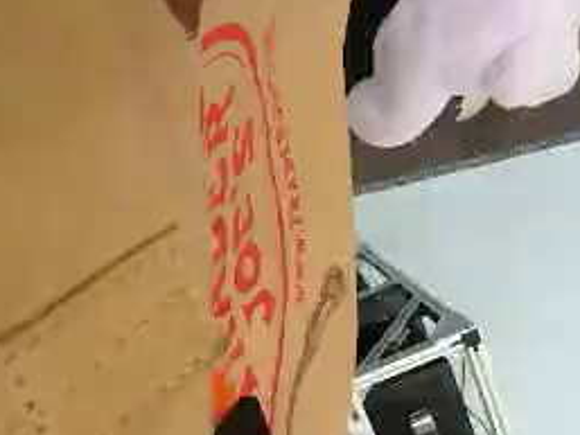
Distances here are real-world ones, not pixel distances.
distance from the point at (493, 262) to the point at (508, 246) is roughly 5 centimetres
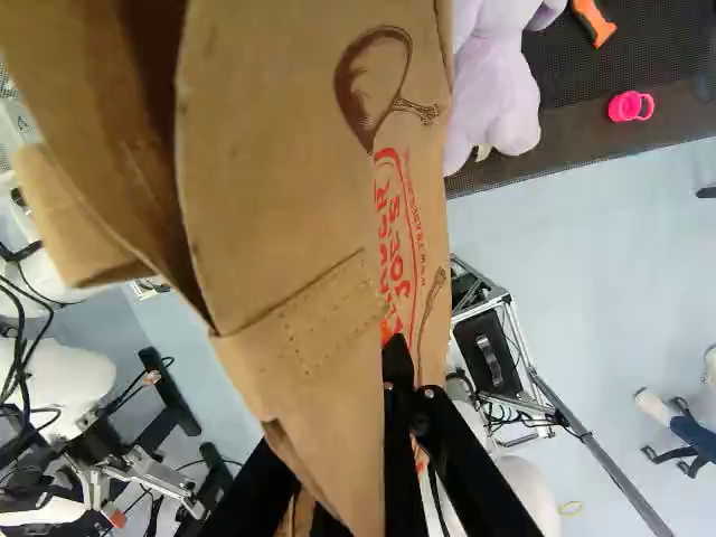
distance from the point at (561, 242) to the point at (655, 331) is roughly 77 centimetres
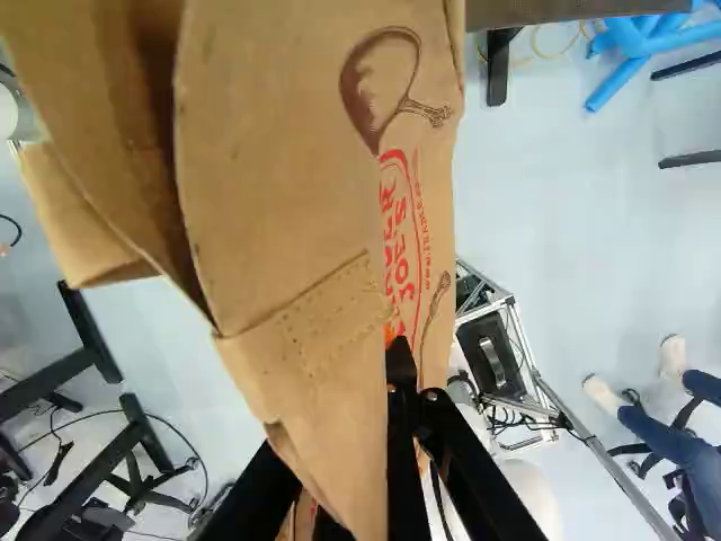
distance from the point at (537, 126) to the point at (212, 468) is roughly 248 centimetres
